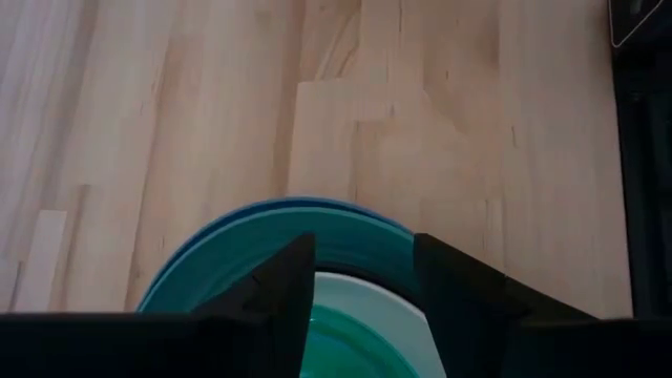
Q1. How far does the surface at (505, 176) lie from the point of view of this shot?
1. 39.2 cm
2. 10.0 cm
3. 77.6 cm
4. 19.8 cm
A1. 4

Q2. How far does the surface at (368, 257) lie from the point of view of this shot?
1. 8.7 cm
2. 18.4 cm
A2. 2

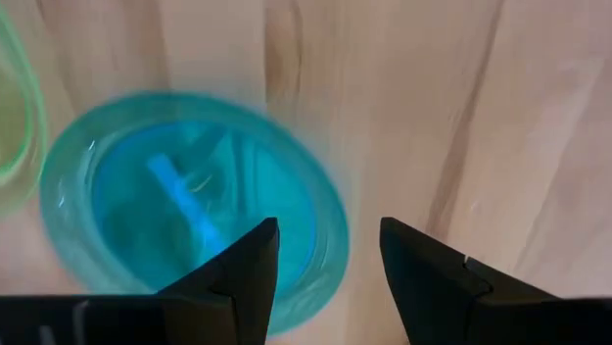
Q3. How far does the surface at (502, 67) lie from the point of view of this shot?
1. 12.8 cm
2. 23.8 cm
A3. 1

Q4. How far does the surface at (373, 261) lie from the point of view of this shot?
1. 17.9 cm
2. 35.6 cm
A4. 1

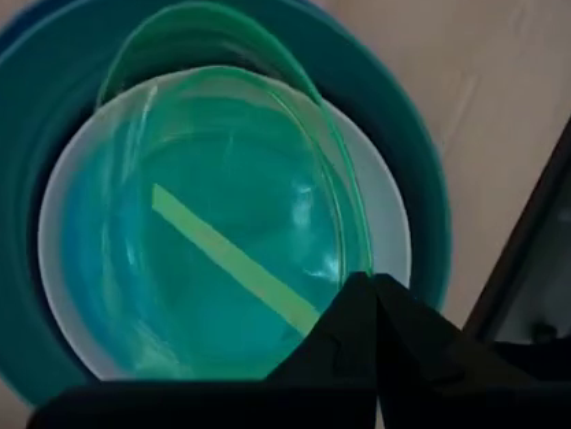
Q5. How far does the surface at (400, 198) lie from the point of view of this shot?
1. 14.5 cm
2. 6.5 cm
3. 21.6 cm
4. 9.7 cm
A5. 3

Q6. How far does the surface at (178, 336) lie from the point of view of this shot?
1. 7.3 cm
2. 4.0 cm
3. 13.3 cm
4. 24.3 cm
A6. 4

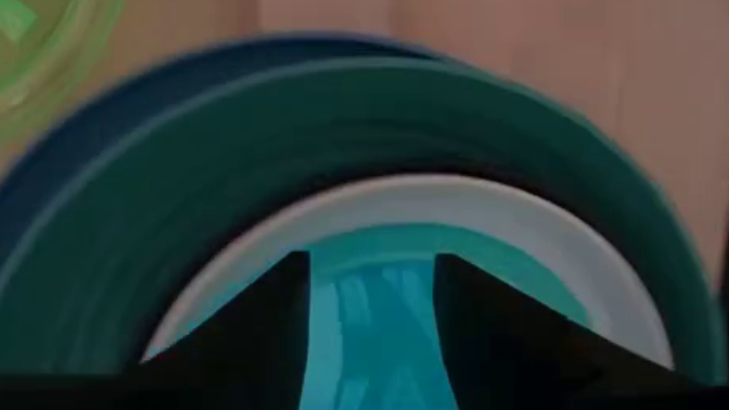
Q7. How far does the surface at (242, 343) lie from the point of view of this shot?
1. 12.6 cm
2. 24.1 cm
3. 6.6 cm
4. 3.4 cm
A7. 3

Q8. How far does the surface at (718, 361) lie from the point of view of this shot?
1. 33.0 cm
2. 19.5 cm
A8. 2

